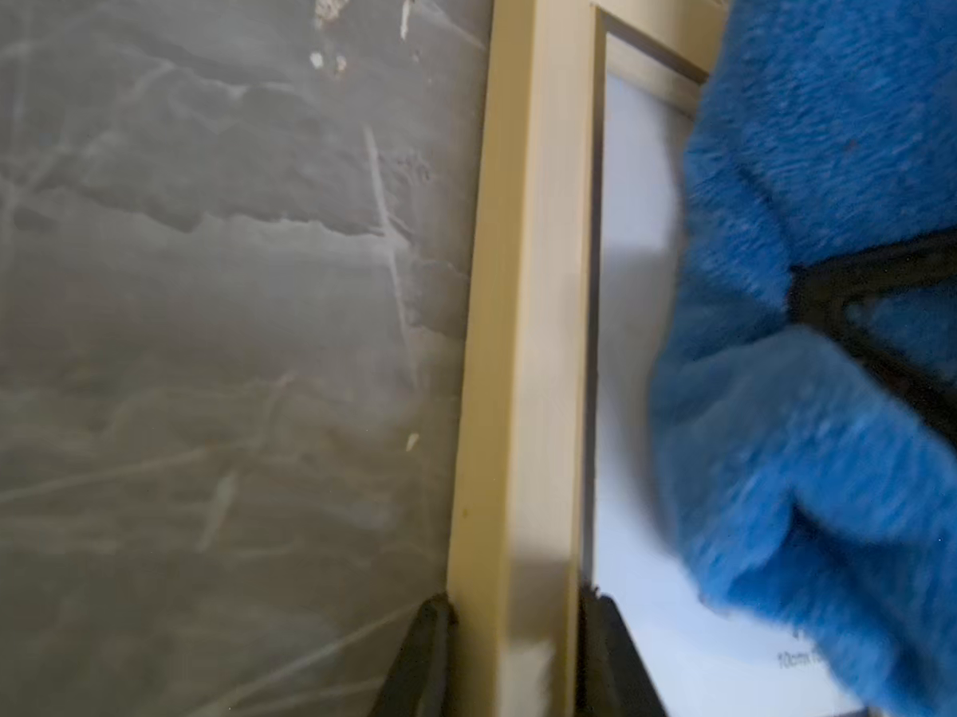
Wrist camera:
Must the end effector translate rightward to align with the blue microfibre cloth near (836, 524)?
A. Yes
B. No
A
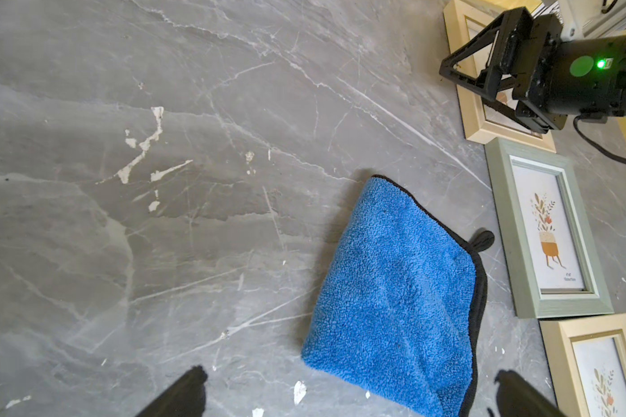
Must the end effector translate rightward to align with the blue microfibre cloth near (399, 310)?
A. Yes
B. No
A
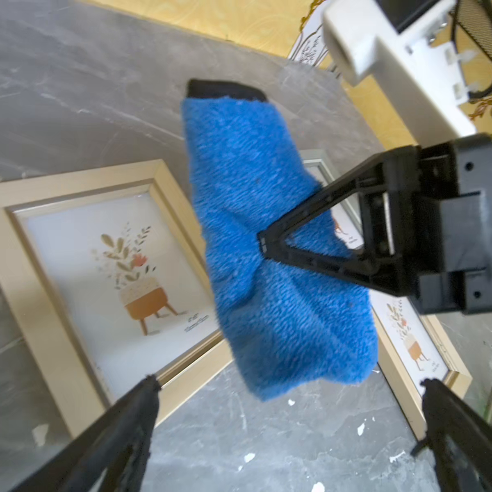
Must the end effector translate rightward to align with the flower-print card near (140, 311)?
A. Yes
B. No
B
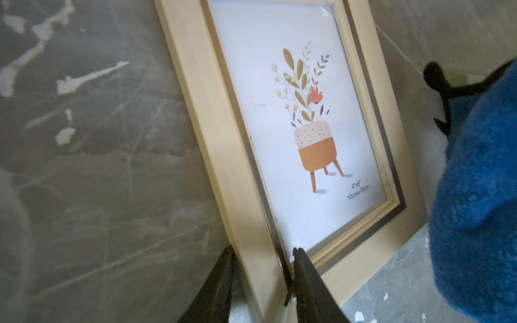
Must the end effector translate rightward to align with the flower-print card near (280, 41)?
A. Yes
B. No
A
